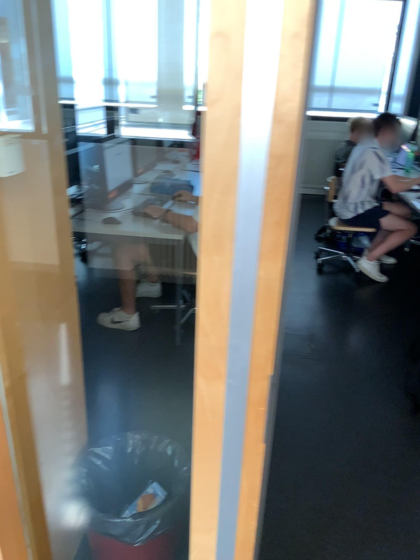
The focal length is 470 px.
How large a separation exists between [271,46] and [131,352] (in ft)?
7.96

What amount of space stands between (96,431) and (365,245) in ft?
10.4

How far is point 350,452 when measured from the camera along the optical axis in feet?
6.88

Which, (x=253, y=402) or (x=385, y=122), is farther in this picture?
(x=385, y=122)

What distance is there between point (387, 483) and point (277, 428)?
51cm

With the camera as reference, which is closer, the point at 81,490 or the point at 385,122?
the point at 81,490

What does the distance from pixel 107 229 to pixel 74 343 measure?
1.41 metres

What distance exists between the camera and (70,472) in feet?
4.93

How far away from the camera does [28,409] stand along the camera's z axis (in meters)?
1.16

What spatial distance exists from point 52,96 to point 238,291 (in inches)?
29.3

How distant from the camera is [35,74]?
3.51 feet

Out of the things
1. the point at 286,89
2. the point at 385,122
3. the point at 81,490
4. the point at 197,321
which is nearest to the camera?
the point at 286,89

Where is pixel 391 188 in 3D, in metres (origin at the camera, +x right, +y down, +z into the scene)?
(1.59, -0.75, 4.05)

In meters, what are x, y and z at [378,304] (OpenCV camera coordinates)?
(1.29, 0.23, 3.53)

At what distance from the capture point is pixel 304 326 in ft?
10.5

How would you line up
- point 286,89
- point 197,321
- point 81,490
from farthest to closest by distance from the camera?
point 81,490 > point 197,321 > point 286,89

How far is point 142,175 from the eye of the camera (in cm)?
409

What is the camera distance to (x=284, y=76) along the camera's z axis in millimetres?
582

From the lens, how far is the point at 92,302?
2.81 metres

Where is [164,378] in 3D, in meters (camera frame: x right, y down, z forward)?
(-0.25, 0.58, 2.58)

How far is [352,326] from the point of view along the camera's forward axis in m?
3.22

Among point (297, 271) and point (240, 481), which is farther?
point (297, 271)

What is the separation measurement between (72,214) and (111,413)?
1.32m
